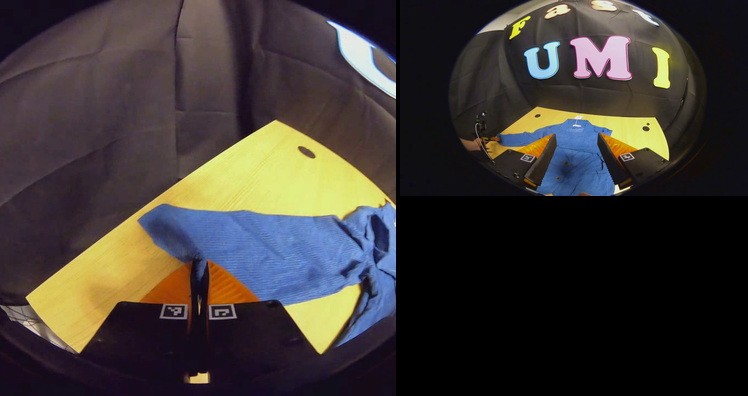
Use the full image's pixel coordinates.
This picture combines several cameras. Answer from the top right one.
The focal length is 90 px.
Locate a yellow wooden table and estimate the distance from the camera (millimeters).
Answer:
[631, 130], 434 millimeters

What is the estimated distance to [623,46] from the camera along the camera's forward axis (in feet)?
1.108

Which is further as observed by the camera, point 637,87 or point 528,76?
point 528,76

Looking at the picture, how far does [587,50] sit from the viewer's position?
0.438 metres

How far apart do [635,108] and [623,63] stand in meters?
0.365

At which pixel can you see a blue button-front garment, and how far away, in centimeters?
(576,152), 33.3 centimeters

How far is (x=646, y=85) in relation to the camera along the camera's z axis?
398 mm

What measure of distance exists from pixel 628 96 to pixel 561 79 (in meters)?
0.476

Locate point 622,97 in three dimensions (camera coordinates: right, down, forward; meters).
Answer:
(0.308, -0.020, 0.515)

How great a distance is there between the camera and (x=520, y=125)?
583 millimetres

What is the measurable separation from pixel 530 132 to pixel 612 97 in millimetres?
616

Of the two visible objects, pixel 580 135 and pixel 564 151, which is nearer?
pixel 564 151

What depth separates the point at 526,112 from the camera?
937 mm

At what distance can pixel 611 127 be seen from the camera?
51.3cm

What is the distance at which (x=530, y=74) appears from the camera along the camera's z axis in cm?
66.6

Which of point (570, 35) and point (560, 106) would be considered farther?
point (560, 106)

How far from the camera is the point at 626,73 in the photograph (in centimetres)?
41.8

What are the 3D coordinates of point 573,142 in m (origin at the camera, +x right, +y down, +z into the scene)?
(-0.008, 0.244, 0.403)

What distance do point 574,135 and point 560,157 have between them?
0.179m
